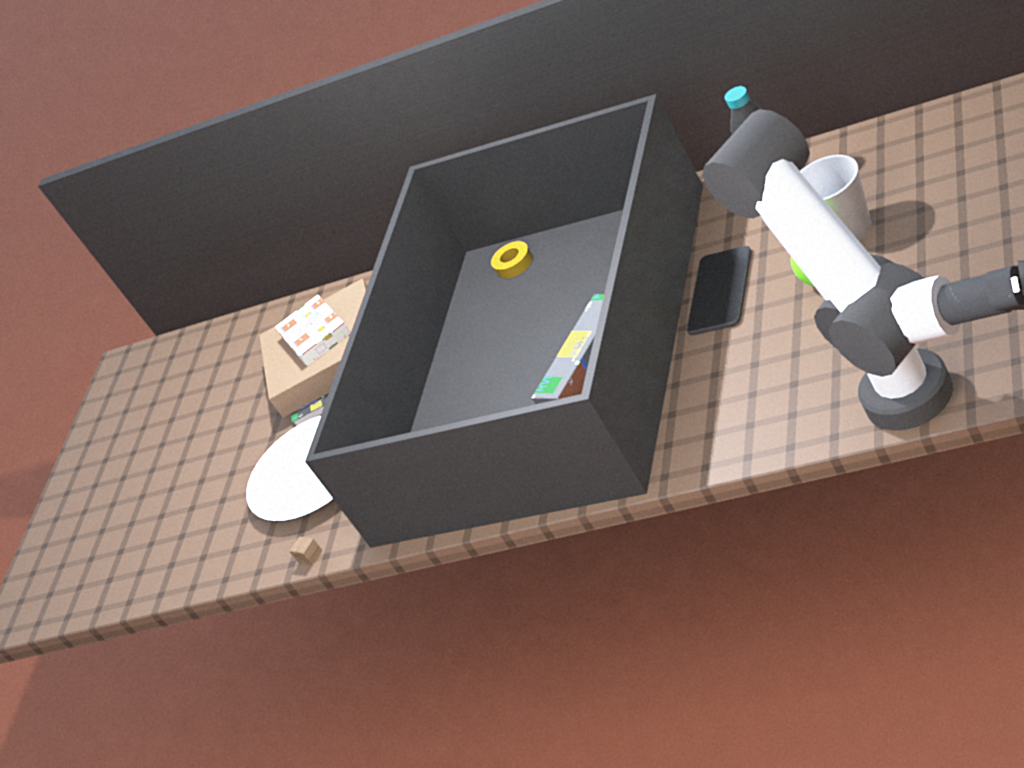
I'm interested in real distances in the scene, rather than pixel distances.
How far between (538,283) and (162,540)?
65.4cm

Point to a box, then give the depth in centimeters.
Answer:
(315, 333), 275.7 centimeters

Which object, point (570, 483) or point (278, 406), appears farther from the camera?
point (278, 406)

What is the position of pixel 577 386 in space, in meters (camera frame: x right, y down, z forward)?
(0.086, 0.003, 2.476)

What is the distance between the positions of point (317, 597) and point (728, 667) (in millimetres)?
896

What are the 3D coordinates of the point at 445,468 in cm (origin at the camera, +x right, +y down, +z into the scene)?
(-8.2, 10.5, 233.2)

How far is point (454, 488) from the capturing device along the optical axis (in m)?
2.355

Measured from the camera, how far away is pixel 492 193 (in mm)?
2781

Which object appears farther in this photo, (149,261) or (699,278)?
(149,261)

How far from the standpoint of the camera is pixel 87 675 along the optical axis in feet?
11.783

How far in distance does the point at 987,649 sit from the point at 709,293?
65.9 cm

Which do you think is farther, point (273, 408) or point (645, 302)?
point (273, 408)

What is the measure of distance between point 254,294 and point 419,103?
52.7cm

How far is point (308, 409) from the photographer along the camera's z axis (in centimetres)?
274.5

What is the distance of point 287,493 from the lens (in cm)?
263.7

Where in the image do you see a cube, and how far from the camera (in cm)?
(305, 550), 248.9 cm

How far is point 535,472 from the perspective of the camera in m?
2.306

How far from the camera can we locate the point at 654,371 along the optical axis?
239.8 cm

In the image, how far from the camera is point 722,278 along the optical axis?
8.266 ft
